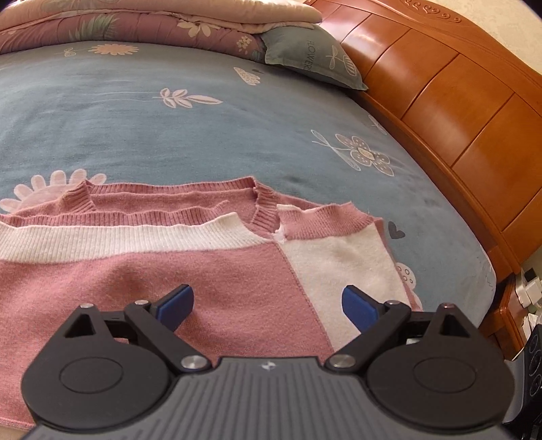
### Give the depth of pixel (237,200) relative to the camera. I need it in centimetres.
Around 26.5 centimetres.

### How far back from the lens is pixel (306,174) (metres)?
Its depth is about 0.365 metres.

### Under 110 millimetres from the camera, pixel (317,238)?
no

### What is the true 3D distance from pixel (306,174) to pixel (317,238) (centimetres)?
About 13.8 centimetres.

